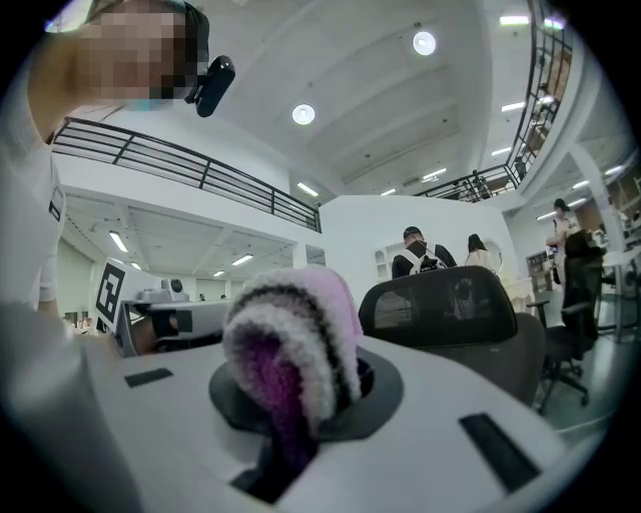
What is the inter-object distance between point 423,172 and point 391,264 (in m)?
5.735

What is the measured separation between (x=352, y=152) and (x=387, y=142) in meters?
1.335

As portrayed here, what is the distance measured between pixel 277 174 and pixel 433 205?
362.6 cm

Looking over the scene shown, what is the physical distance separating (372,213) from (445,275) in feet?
10.331

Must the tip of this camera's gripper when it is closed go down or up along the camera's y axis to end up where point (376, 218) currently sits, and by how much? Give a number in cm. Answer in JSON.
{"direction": "up", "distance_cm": 84.0}

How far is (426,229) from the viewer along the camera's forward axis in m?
2.349

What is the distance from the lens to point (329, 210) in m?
3.892

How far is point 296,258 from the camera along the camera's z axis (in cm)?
328.5

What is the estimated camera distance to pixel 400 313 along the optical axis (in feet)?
0.961

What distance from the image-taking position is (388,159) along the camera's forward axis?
4980 mm

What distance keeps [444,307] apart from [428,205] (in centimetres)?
303.5

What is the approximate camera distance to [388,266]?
2.656 m

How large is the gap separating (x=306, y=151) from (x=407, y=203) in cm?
382.7

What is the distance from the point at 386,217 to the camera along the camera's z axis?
9.436ft

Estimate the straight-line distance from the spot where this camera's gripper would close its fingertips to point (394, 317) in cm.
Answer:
27.8

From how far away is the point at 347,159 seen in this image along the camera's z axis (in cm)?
520.2

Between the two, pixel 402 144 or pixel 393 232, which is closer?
pixel 393 232

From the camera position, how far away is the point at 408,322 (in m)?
0.279

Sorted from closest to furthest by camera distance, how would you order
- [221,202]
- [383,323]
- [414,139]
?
1. [383,323]
2. [221,202]
3. [414,139]

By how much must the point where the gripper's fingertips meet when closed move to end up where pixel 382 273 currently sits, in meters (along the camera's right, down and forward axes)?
(1.307, 0.268, 2.618)

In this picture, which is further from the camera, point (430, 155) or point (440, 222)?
point (430, 155)

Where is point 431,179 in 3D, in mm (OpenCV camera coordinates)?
(5237, -3406, 5340)

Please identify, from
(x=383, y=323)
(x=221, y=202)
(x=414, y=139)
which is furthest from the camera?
(x=414, y=139)

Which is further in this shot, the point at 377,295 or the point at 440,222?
the point at 440,222

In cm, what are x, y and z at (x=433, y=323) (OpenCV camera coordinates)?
(24.2, 13.6, 24.5)

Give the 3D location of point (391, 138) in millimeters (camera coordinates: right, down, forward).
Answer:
(2710, -4113, 4181)

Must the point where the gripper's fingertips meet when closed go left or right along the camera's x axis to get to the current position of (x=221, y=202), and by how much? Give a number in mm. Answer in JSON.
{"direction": "left", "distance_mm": 1443}
